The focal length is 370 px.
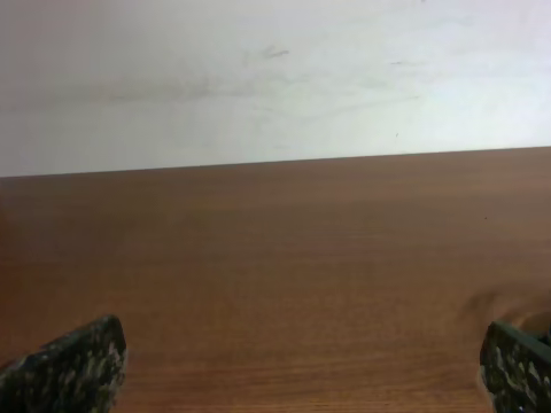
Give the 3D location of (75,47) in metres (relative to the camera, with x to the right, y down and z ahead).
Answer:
(-0.291, -0.232, 0.570)

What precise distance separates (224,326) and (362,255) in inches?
6.17

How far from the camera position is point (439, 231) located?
0.407 metres

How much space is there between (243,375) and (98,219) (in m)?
0.336

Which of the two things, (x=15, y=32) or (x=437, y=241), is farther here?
(x=15, y=32)

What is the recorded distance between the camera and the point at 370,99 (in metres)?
0.565

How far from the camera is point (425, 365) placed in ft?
0.875

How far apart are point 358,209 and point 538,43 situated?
14.46 inches

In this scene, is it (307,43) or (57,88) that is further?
(57,88)

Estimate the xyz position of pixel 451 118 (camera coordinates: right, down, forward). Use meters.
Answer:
(0.281, -0.140, 0.568)

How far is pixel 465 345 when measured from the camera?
275mm

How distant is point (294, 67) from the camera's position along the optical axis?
554 millimetres

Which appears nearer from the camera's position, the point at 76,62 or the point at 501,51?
the point at 501,51

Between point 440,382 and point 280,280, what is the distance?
0.168 m

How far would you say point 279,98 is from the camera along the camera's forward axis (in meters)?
0.578

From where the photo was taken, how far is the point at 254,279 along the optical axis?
37.5 centimetres

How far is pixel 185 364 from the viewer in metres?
0.298
